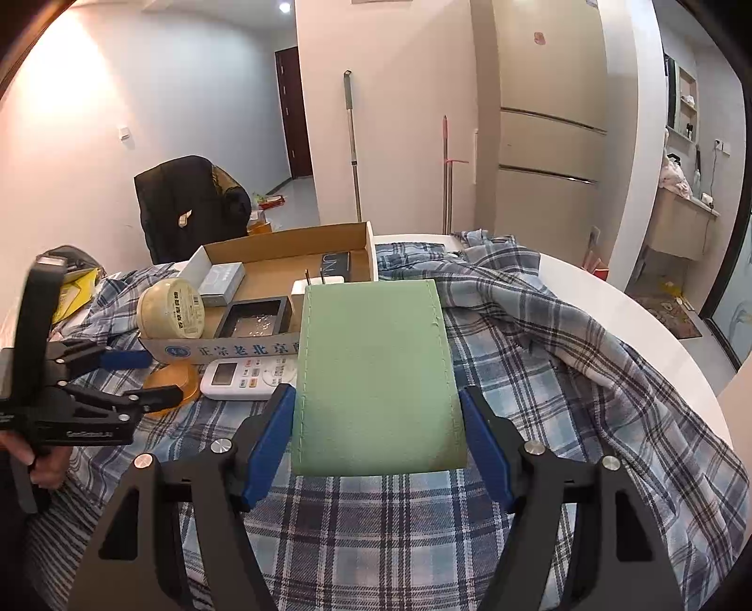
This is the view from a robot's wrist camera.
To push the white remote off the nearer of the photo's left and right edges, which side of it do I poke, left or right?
right
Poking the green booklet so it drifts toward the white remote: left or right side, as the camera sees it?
right
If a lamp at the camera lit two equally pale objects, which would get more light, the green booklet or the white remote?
the green booklet
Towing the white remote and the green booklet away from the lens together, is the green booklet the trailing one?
yes
